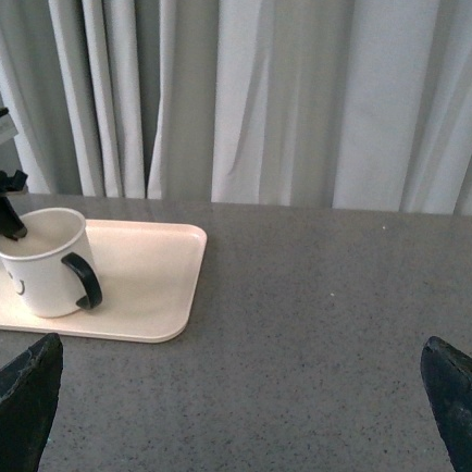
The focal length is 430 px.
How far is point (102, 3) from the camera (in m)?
0.571
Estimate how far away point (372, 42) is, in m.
0.529
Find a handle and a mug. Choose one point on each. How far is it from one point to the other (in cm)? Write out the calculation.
Handle: pixel (74, 261), depth ≈ 41.8 cm
Mug: pixel (48, 262), depth ≈ 41.3 cm
Offset in the image plane ≈ 2.3 cm
Depth offset = 41.8 - 41.3 = 0.5 cm
Straight-line distance = sqrt(offset in the image plane^2 + depth offset^2) = sqrt(2.3^2 + 0.5^2) = 2.4 cm
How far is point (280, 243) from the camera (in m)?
0.599
